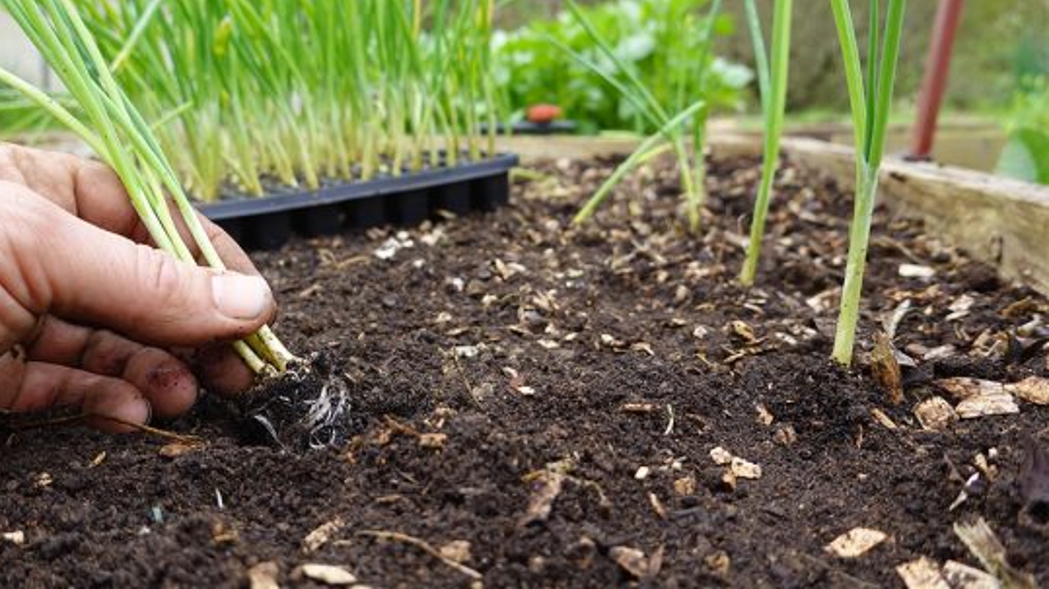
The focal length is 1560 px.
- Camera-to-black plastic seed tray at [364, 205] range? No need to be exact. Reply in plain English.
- Depth: 1.3 metres.
